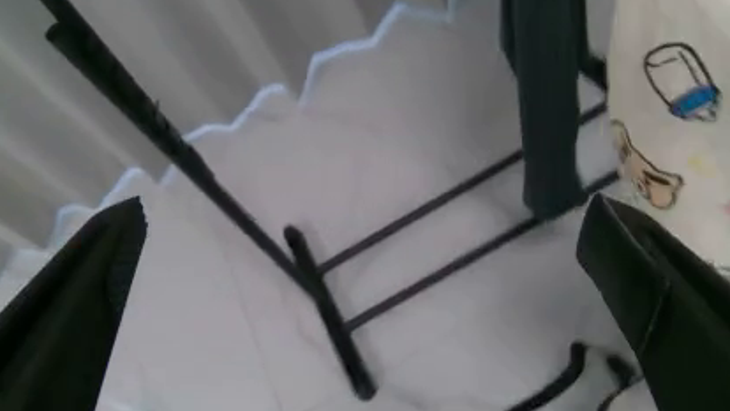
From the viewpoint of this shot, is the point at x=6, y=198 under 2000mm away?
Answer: Yes
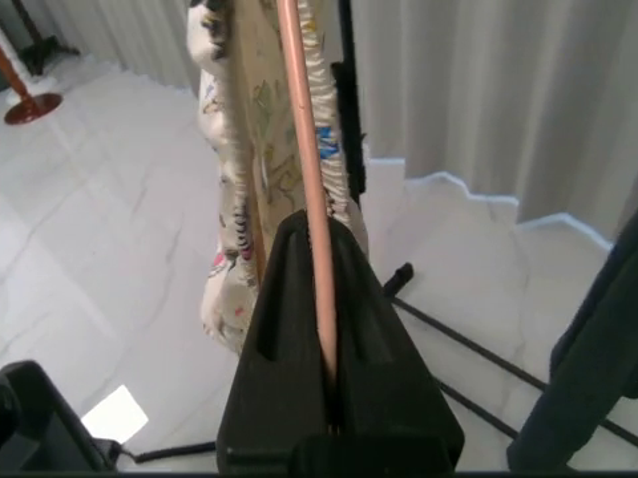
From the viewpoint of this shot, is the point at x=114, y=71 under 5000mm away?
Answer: Yes
